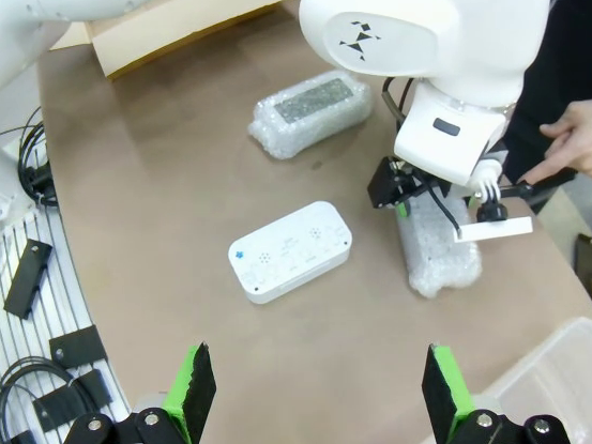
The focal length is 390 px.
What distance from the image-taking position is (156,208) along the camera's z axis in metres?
0.507

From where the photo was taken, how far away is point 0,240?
0.646 metres

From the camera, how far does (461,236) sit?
303 millimetres

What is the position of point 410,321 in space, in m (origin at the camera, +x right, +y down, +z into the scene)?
(0.137, 0.117, 0.439)

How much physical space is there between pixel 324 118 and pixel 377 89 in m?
0.145

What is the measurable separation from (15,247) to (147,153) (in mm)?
388

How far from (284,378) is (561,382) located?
366 mm

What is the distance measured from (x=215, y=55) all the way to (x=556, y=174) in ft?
2.191

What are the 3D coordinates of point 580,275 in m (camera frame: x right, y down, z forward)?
(1.229, 0.212, 1.349)

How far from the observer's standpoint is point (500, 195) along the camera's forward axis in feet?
0.995

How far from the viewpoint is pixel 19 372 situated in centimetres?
50.9

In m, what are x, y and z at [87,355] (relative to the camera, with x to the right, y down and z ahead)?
(-0.342, 0.214, 0.545)

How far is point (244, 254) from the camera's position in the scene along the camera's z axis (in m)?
0.426

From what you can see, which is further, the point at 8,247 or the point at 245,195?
the point at 8,247

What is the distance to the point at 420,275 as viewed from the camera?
42.3 centimetres

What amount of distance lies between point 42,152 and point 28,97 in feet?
5.604

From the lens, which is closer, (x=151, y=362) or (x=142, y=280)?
(x=151, y=362)

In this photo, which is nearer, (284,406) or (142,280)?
(284,406)

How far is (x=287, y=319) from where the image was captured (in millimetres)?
443

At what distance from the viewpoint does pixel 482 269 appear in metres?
0.466

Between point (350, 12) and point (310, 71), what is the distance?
1.356 ft
